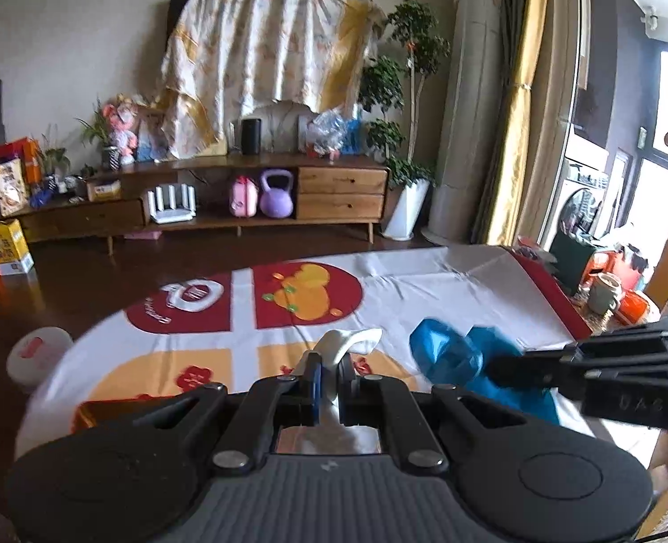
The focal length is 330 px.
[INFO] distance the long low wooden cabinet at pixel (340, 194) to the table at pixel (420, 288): 1.23 m
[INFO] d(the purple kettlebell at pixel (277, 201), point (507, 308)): 1.37 m
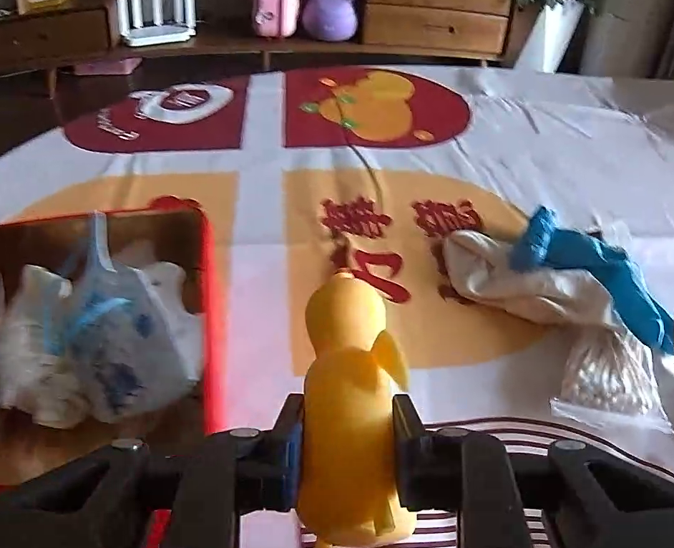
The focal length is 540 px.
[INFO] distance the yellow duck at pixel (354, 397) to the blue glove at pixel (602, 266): 0.27 m
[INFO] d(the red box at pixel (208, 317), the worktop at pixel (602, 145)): 0.52 m
